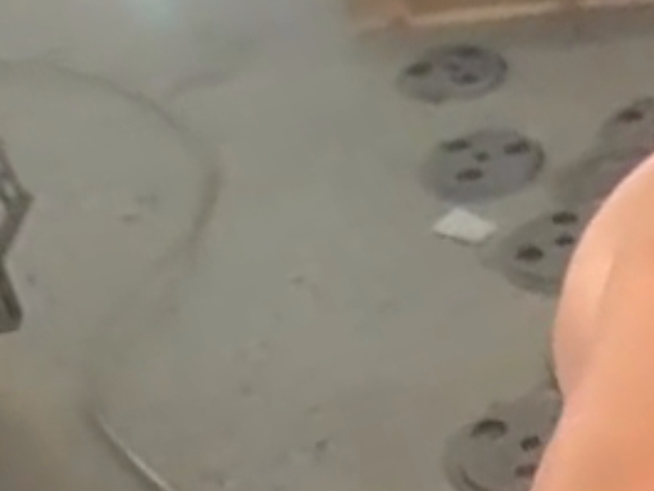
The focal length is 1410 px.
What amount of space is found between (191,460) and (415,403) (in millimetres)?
182

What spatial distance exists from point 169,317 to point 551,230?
35.4 centimetres

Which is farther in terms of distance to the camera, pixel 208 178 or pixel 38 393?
pixel 208 178

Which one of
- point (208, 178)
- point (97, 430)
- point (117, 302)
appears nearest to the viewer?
point (97, 430)

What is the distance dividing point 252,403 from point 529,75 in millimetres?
609

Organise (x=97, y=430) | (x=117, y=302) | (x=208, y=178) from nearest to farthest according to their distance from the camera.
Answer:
1. (x=97, y=430)
2. (x=117, y=302)
3. (x=208, y=178)

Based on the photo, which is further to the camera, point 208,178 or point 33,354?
point 208,178

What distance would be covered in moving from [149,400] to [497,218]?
364 millimetres

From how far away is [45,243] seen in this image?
137.2 centimetres

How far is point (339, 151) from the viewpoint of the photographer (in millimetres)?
1509

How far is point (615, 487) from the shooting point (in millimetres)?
279

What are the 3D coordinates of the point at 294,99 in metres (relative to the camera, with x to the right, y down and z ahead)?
(-0.034, -0.167, 1.662)

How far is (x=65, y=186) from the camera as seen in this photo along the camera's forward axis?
4.886ft

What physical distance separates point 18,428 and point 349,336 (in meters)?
0.280

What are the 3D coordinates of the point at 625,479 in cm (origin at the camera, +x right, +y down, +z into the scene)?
(6.0, 4.8, 28.0)

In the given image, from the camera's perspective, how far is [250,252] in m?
1.373

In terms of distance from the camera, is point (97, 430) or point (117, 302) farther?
point (117, 302)

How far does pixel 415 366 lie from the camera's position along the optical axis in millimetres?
1196

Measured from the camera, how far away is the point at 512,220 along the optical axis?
1327mm

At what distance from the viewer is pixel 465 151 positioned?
4.767ft

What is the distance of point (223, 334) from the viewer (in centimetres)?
126.7

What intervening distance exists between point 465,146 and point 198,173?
0.280m

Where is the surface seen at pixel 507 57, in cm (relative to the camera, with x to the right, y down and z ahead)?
(20.7, -21.6, 162.4)
